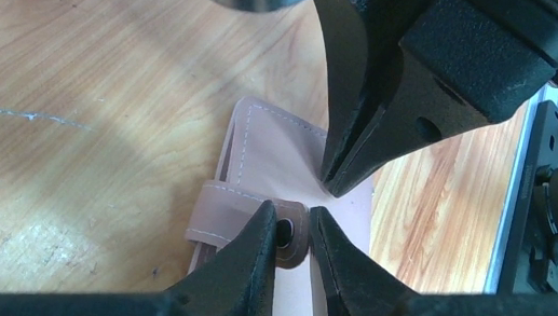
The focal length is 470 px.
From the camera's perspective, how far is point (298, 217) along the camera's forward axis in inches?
5.43

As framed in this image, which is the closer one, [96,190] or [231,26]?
[96,190]

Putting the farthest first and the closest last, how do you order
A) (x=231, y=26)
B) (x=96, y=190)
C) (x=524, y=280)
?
(x=524, y=280), (x=231, y=26), (x=96, y=190)

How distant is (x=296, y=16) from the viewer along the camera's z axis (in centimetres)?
22.8

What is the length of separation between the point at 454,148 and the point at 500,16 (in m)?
0.23

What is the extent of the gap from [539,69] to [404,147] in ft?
0.20

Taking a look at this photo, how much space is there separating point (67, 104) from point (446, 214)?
0.21 metres

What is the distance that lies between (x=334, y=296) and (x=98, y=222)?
102 millimetres

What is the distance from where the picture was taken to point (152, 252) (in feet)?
0.53

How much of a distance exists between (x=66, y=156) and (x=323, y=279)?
10.2cm

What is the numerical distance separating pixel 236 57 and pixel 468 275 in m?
0.18

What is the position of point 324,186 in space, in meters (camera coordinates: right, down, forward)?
(0.019, 0.011, 0.190)

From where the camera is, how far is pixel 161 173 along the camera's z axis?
0.551 feet

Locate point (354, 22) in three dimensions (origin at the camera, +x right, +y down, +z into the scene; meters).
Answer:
(0.016, -0.029, 0.099)

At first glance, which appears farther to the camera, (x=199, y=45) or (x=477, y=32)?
(x=199, y=45)

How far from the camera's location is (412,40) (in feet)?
0.25

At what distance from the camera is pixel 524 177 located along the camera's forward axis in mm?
331

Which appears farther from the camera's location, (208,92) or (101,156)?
(208,92)

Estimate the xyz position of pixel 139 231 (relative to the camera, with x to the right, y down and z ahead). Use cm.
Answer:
(-4.7, 2.5, 15.9)

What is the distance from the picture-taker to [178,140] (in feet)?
0.57

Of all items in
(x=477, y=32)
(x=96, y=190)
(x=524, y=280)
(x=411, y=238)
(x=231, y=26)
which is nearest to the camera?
(x=477, y=32)

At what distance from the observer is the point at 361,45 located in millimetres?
106

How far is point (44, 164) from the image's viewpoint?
14.6 cm
